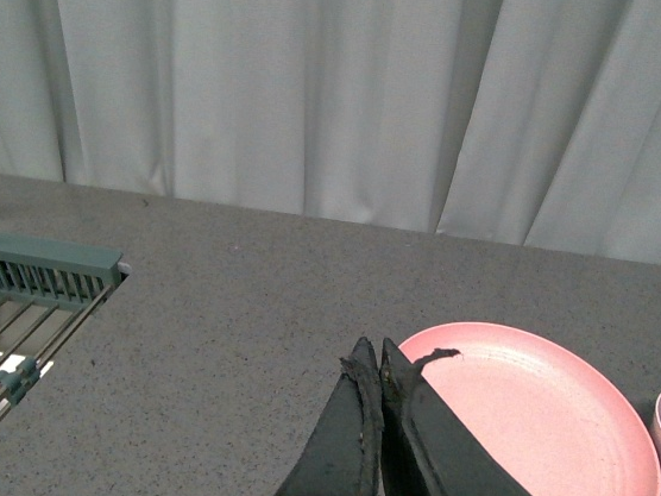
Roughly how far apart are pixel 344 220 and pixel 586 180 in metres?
0.333

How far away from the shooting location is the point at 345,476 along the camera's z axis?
62 millimetres

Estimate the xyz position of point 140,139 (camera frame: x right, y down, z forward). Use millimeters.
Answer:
(-290, -165, 725)

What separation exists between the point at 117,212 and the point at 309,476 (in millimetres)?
735

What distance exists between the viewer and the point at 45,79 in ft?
2.338

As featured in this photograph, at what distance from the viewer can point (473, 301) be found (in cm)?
57.3

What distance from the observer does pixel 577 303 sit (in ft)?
1.909

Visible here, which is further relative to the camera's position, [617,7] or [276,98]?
[276,98]

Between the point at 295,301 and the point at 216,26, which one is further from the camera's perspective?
the point at 216,26

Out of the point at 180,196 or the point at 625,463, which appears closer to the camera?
the point at 625,463

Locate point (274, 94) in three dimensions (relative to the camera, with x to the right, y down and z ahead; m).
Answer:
(-0.075, -0.203, 0.636)

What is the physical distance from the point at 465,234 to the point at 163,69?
0.489 m

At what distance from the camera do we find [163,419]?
406 millimetres

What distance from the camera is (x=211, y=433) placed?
0.395 meters

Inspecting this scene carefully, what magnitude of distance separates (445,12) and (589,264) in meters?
0.387

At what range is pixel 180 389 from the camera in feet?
1.422

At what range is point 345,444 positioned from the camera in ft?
0.223

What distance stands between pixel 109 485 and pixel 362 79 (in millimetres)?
521

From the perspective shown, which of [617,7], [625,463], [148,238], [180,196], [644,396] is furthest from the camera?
[180,196]

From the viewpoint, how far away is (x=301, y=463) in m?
0.065

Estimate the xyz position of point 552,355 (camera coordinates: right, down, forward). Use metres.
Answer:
(0.220, 0.106, 0.467)

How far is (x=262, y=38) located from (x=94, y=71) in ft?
0.826

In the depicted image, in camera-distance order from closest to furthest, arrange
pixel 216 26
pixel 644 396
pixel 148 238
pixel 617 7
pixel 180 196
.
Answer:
1. pixel 644 396
2. pixel 617 7
3. pixel 216 26
4. pixel 148 238
5. pixel 180 196
